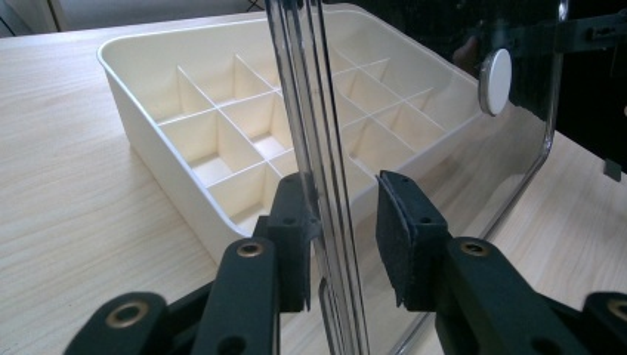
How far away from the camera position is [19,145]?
0.24 meters

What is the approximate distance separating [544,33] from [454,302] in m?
0.28

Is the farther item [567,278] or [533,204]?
[533,204]

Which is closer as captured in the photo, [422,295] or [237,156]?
[422,295]

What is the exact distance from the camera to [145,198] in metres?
0.23

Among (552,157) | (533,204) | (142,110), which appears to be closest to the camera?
(142,110)

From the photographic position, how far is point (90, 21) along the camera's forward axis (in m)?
1.37

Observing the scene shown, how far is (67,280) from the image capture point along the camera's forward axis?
0.19 metres

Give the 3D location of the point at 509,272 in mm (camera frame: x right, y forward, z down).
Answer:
(39, 63, 19)

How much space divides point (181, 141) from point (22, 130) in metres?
0.13

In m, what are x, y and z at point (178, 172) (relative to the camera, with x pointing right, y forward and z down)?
(-0.076, 0.180, -0.003)

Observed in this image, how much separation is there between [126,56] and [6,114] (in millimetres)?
115

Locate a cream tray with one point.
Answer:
[150,141]

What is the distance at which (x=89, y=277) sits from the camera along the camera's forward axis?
0.19 meters

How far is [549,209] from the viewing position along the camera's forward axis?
1.130ft

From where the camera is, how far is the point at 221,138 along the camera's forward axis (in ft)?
0.85

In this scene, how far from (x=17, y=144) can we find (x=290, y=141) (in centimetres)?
20.8

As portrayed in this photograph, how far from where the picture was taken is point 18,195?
213 mm
